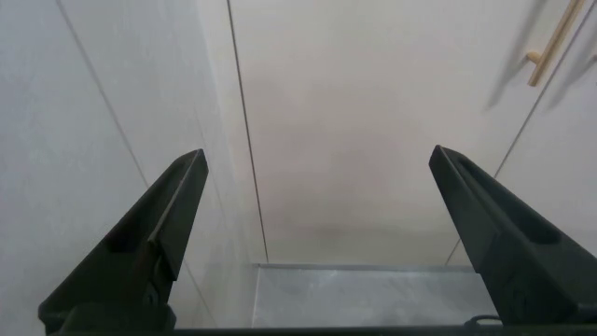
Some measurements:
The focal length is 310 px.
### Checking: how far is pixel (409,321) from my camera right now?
73.1 cm

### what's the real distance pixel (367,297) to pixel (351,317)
6.7 cm

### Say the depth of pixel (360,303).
74.5 cm

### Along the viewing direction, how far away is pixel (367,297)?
75.5 cm

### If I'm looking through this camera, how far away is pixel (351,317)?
72.3 cm

